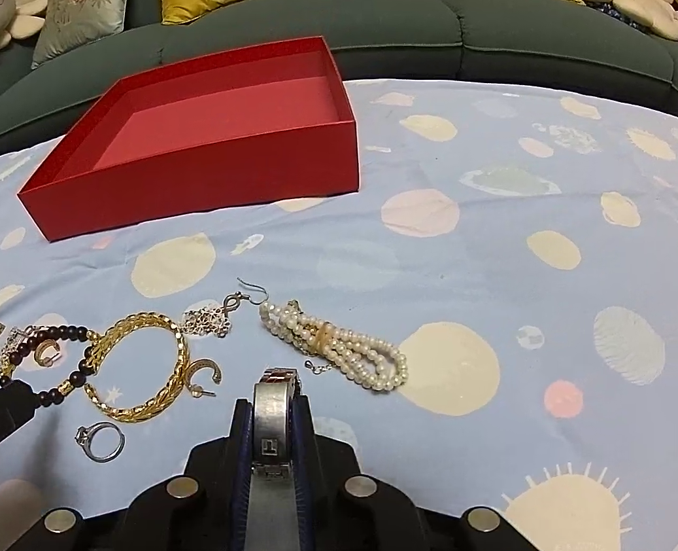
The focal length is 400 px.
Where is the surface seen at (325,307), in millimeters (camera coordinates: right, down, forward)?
(-6, 15, 192)

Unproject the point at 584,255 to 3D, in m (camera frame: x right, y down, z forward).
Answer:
(0.146, -0.014, 0.205)

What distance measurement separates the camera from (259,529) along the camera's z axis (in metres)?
0.122

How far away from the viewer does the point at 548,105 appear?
0.345m

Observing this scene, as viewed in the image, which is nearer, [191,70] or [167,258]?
[167,258]

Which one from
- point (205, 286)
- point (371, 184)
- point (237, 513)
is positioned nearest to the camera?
point (237, 513)

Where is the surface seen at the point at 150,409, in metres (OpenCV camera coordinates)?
(-0.082, 0.059, 0.155)

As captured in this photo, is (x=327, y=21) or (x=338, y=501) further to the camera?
(x=327, y=21)

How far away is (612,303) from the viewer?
0.592 feet

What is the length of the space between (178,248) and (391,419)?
0.522 feet

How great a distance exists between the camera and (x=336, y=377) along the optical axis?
166mm

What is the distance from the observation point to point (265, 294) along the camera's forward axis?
0.200 meters

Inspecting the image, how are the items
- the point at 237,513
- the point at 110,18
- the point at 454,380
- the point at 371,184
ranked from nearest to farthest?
the point at 237,513 < the point at 454,380 < the point at 371,184 < the point at 110,18

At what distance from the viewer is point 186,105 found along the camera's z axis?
1.289 feet

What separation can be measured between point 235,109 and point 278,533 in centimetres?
36.4

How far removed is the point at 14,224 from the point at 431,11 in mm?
917

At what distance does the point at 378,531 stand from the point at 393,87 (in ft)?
1.290

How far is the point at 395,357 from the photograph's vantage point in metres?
0.164

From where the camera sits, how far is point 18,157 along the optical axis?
1.321 feet

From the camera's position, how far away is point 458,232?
0.732 feet

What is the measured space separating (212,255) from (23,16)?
5.391 ft

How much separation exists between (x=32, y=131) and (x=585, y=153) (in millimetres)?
1241

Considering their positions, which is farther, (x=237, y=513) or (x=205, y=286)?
(x=205, y=286)
